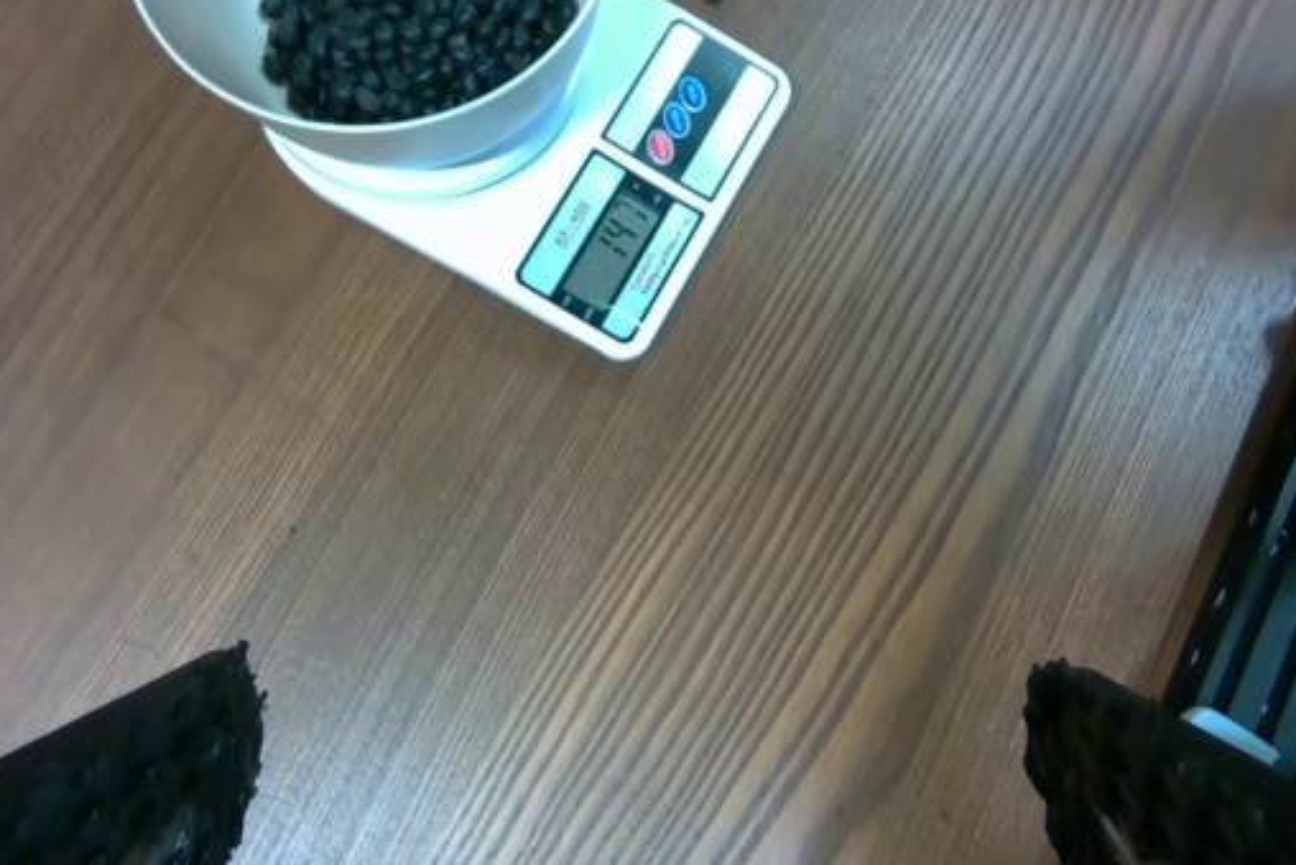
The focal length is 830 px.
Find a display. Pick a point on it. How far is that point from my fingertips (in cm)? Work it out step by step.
Where the fingertips would meet: pixel (656, 701), depth ≈ 9.5 cm
Display: pixel (628, 223), depth ≈ 35.2 cm
Ahead = object depth - fingertip depth = 35.2 - 9.5 = 25.7 cm
Right of the fingertips ≈ -1.4 cm
Down from the fingertips ≈ -11.2 cm
Total distance = √(ahead² + right² + down²) = √(25.7² + (-1.4)² + (-11.2)²) = 28.1 cm
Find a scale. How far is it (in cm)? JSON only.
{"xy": [572, 223], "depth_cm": 34.6}
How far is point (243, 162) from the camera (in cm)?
36.7
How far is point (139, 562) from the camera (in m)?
0.336
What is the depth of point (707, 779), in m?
0.332
